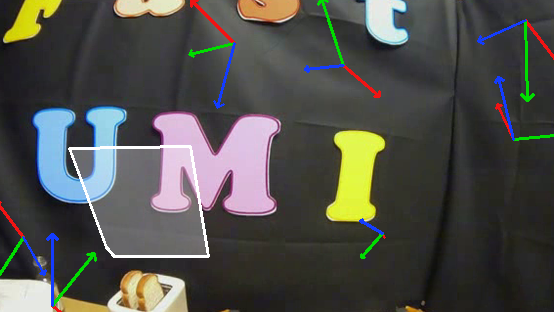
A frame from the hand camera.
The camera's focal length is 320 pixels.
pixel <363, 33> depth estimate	0.893 m
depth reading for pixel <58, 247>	0.770 m
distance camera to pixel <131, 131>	0.832 m
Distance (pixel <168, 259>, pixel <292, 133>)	0.555 m
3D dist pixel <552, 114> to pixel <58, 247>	1.509 m
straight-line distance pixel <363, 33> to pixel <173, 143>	0.683 m
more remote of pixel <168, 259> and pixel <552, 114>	pixel <168, 259>
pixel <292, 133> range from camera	0.881 m
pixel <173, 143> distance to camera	0.848 m
